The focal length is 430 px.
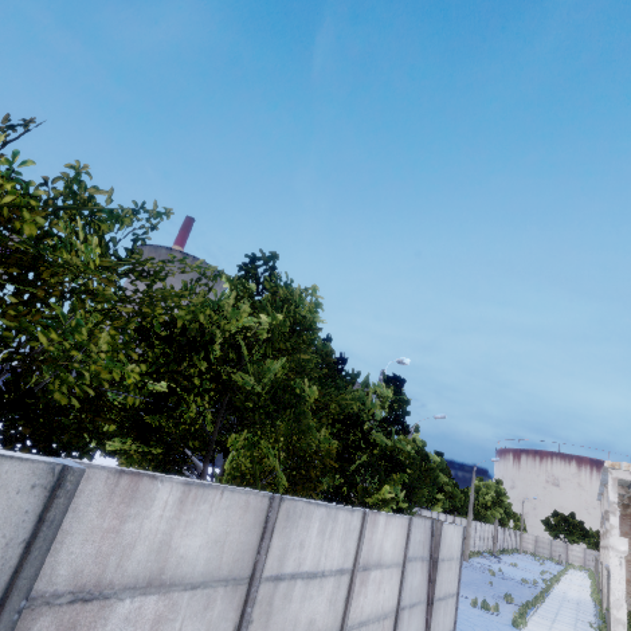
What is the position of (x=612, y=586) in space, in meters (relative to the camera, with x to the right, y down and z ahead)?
(14.11, 12.81, 20.51)

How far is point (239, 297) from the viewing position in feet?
28.9

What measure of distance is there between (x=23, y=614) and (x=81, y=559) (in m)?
0.44

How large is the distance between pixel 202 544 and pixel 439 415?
94.5ft

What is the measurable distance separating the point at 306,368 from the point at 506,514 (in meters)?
83.2

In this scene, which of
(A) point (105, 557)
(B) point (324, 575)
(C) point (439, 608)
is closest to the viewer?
(A) point (105, 557)

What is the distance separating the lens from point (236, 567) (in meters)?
5.05

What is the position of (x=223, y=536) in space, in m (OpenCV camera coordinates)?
(-1.00, 2.43, 4.85)

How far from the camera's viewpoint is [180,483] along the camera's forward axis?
14.2 feet

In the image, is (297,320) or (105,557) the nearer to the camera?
(105,557)

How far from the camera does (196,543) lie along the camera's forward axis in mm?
4530

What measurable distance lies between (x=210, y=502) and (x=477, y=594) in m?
28.4

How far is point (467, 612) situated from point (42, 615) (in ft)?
75.0

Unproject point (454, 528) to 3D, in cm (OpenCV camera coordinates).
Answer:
(420, 640, 1309)

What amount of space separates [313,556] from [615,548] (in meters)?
22.2

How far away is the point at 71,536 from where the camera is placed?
136 inches

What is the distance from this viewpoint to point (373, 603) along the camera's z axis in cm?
824

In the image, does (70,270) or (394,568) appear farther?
(394,568)

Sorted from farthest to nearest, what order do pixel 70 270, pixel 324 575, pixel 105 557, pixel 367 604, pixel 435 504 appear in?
1. pixel 435 504
2. pixel 367 604
3. pixel 324 575
4. pixel 70 270
5. pixel 105 557

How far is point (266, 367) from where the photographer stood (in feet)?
31.8

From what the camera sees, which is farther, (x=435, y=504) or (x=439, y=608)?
(x=435, y=504)

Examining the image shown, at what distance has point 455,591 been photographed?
1330cm

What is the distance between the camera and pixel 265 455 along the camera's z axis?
7.06 m
